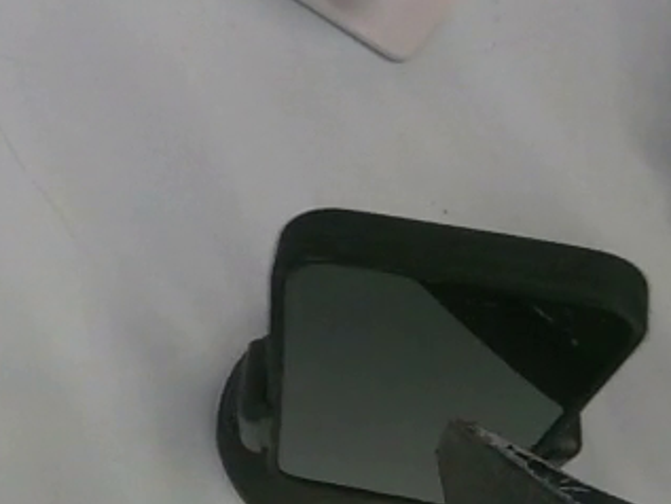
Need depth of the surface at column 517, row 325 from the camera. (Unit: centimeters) 18.3 cm
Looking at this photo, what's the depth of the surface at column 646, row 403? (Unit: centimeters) 46.2 cm
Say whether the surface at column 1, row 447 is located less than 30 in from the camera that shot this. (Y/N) Y
